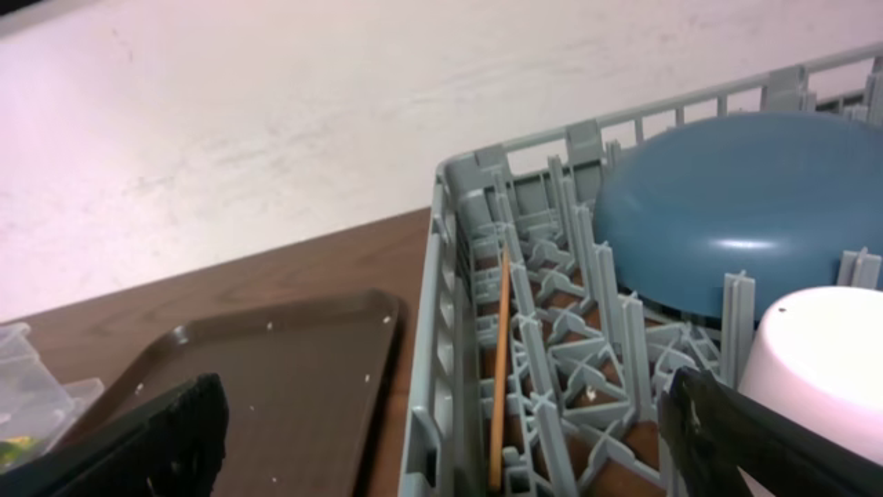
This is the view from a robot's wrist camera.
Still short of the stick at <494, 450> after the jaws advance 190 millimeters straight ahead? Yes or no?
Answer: no
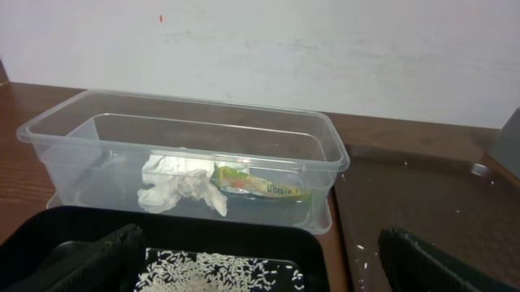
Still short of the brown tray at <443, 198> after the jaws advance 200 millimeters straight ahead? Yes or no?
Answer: yes
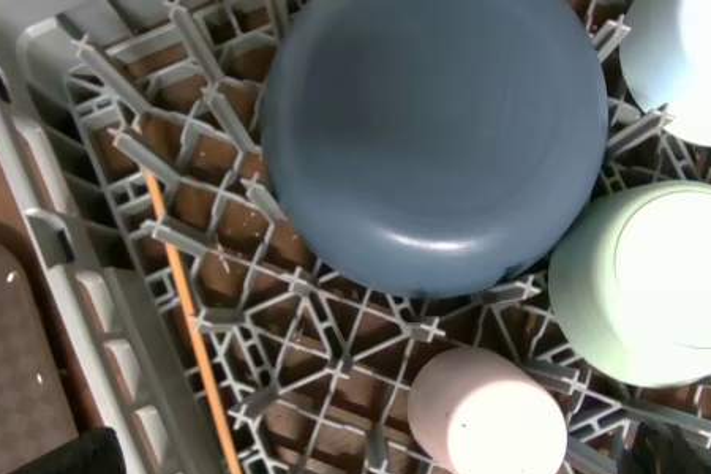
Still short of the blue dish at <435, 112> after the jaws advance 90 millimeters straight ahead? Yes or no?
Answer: yes
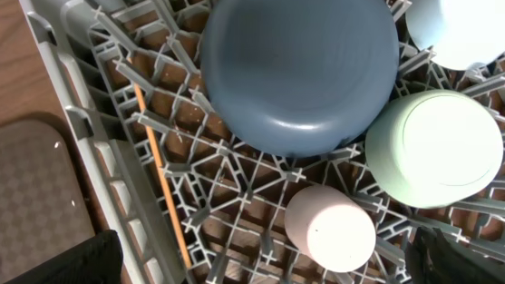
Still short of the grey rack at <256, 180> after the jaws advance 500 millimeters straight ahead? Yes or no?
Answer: no
